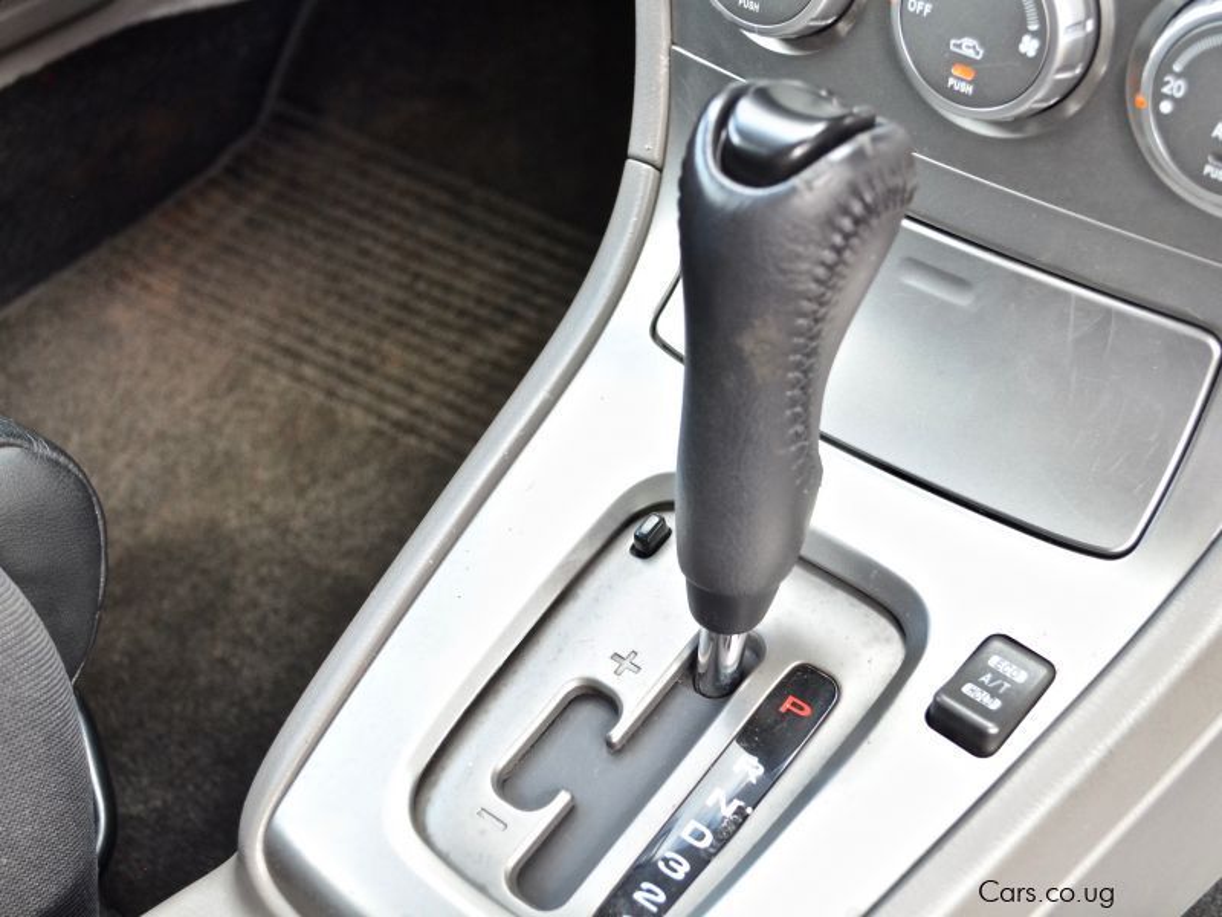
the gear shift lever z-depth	57.9 cm
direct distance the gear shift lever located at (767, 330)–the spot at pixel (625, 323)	25.2 cm
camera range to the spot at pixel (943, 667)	72.5 cm
